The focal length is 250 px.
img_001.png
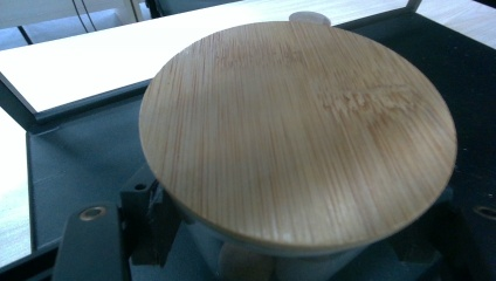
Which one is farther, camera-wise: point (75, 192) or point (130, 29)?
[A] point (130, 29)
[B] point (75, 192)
A
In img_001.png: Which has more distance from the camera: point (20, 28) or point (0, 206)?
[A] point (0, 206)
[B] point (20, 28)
B
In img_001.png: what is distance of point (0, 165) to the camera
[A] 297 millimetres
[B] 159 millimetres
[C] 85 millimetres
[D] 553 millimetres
B
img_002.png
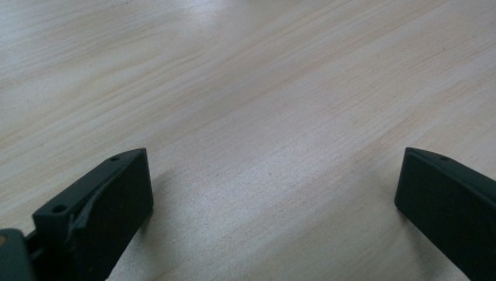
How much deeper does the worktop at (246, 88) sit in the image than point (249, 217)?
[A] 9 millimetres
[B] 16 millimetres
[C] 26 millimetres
C
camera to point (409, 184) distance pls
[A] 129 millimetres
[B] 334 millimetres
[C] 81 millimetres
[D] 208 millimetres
C
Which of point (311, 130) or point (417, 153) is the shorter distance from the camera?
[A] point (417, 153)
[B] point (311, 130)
A
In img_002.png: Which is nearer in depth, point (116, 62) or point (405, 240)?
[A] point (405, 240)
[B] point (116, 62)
A
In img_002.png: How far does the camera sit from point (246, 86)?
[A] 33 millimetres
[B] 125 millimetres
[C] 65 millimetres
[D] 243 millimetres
B
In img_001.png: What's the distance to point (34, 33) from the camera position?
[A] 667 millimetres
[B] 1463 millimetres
B
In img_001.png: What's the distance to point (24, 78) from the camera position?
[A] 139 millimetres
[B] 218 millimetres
B
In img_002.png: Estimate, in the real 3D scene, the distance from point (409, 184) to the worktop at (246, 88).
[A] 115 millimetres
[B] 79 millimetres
B
